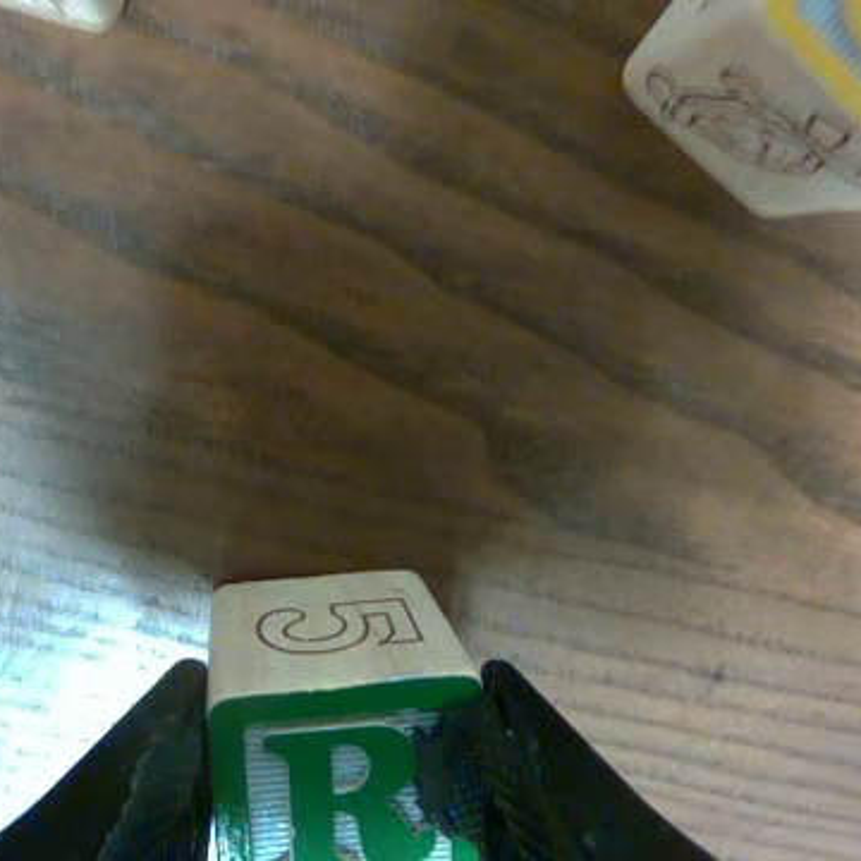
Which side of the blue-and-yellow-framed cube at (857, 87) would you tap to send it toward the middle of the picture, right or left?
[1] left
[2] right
[2] right

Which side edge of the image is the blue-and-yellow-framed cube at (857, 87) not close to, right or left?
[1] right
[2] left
[2] left

